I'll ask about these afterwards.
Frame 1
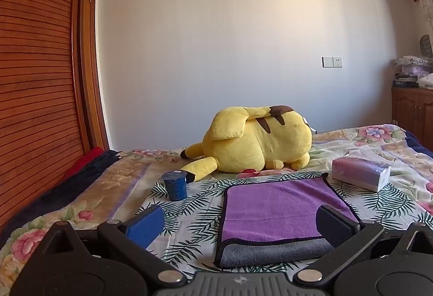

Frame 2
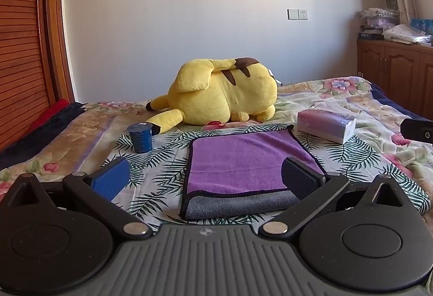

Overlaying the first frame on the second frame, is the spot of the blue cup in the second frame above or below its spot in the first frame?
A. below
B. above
B
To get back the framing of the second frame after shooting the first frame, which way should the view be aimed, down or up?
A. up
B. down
B
